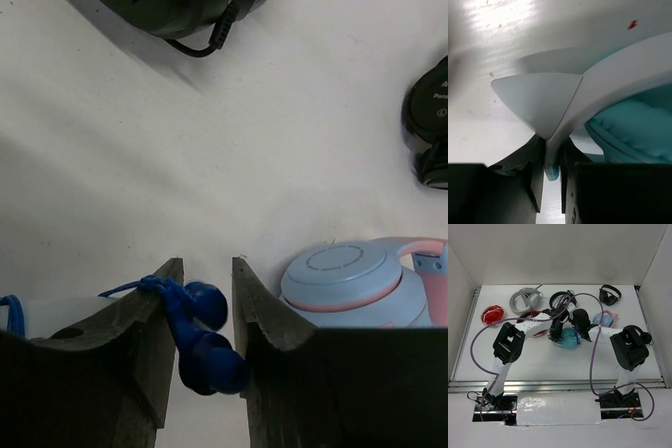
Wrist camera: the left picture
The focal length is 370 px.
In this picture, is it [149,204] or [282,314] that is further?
[149,204]

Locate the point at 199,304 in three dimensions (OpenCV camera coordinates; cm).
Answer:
(-0.8, 2.7, 12.4)

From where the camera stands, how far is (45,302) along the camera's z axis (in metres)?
0.167

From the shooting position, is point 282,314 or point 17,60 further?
point 17,60

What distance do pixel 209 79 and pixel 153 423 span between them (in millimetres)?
180

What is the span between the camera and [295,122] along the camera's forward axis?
0.250 metres

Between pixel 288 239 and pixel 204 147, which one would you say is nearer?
pixel 204 147

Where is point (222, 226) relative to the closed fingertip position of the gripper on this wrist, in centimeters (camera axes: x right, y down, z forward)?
(0.7, -1.7, 7.0)

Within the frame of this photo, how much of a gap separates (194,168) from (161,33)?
72 mm

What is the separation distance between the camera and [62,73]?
6.67 inches

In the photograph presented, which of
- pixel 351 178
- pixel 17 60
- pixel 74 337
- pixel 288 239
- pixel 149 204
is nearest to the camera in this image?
pixel 74 337

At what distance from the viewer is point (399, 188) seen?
0.317m

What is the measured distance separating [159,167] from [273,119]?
87 millimetres

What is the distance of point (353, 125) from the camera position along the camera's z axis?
0.282 m

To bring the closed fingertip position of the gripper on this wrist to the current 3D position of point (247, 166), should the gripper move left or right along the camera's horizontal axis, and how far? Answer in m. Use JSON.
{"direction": "right", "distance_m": 0.022}

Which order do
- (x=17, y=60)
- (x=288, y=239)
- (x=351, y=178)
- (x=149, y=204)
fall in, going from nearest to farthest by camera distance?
(x=17, y=60), (x=149, y=204), (x=288, y=239), (x=351, y=178)

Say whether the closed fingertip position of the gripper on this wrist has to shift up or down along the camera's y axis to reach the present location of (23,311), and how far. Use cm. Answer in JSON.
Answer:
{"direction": "down", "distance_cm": 2.1}

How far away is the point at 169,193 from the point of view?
20.0 centimetres

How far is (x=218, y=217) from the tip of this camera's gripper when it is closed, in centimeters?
7.2

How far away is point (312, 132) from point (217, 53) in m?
0.087

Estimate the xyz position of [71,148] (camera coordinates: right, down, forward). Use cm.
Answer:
(-7.3, -3.6, 17.2)

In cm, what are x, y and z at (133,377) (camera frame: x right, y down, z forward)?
(-1.8, 3.0, 7.0)

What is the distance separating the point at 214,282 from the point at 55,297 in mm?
87

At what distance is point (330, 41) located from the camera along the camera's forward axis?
0.876 feet

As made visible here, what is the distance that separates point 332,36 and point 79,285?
0.798ft

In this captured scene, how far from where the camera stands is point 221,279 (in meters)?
0.220

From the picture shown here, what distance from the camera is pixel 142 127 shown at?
0.191 meters
